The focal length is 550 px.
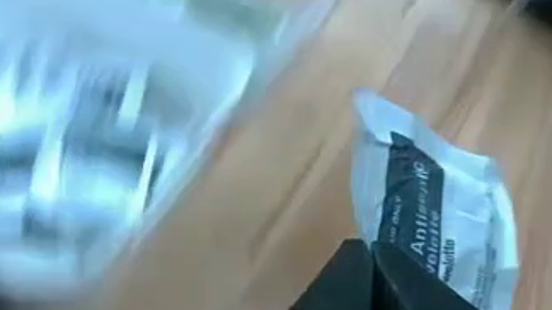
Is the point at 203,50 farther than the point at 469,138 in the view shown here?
No

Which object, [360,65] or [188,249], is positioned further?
[360,65]

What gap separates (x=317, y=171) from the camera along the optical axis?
12.87 inches

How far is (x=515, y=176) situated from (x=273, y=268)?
18.8 cm

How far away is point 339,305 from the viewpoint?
7.6 cm

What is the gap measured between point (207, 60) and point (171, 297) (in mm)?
114

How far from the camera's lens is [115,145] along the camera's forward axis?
0.868 ft

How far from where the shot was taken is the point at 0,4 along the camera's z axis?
0.310m

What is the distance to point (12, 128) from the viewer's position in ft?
0.839

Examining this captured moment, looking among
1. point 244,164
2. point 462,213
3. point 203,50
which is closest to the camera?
point 462,213

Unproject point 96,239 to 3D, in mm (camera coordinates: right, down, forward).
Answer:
(-78, 37, 247)

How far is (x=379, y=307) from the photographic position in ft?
0.281

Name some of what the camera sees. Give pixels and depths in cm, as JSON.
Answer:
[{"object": "white packet", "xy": [443, 218], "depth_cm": 13.0}]

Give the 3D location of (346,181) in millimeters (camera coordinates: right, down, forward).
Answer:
(43, 16, 328)

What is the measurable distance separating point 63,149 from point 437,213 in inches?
7.24

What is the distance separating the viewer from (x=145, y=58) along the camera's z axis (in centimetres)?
28.6

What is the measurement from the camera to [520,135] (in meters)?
0.388

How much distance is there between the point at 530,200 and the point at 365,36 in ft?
0.538
